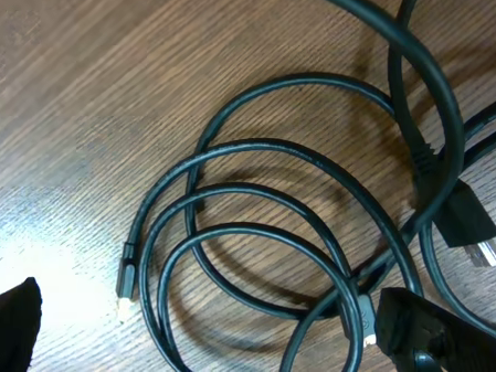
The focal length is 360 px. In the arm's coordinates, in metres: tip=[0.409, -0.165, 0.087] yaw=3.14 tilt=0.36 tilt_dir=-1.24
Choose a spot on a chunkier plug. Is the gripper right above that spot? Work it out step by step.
Chunkier plug: pixel (471, 227)
Spot straight below the gripper: (234, 229)
Offset right in the image ≈ 0.090 m
Offset up in the image ≈ 0.011 m
Image right, in the arm's axes = (cos(yaw), sin(yaw)) = (cos(3.14), sin(3.14)) = (-1.000, 0.002)
Image up, in the arm's axes = (-sin(yaw), cos(yaw)) = (-0.002, -1.000)
Move = offset right * image right + offset up * image up = 0.090 * (-1.000, 0.002) + 0.011 * (-0.002, -1.000) = (-0.090, -0.011) m
Goal = tip + move = (0.409, -0.165) + (-0.090, -0.011) = (0.319, -0.176) m
Length of the move = sqrt((-0.090)^2 + (-0.011)^2) = 0.091 m
Lined up (within 0.02 m)? 0.091 >= 0.02, so no
